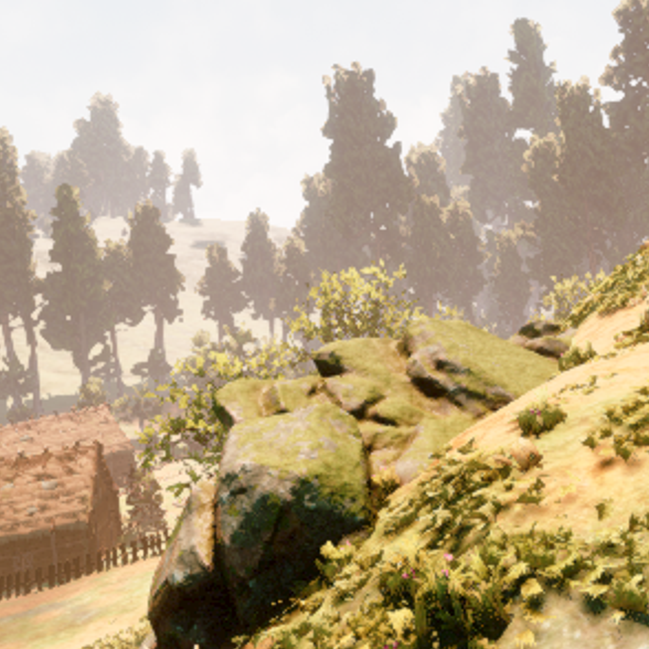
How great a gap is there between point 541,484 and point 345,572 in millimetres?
1972

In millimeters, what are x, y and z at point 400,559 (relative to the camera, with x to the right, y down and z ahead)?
(709, 1973, 6198)

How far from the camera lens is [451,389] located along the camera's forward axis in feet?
34.4

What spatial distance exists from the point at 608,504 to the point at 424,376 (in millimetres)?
5501

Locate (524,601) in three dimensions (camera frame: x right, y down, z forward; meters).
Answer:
(1.45, 1.95, 5.02)

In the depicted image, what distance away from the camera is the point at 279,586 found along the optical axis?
7.32m

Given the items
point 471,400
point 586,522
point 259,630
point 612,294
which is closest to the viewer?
point 586,522

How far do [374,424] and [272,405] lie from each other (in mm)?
1371

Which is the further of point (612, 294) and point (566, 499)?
point (612, 294)

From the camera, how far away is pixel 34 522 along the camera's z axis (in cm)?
5361

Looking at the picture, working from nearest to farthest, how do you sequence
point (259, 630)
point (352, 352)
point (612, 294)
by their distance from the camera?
point (259, 630), point (352, 352), point (612, 294)

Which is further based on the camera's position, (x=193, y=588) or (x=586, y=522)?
(x=193, y=588)

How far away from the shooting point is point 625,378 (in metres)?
7.73

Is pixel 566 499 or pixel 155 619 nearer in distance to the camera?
pixel 566 499

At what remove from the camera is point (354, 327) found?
5201 cm

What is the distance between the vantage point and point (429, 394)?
35.3 ft

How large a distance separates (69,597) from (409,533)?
39.5 metres

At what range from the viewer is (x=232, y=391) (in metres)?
10.2

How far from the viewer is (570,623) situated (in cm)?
461

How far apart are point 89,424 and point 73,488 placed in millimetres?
25224

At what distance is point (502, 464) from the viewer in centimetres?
689

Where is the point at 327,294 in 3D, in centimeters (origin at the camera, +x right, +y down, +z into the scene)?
(69, -228, 5165)

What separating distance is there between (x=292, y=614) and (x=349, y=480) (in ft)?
4.46
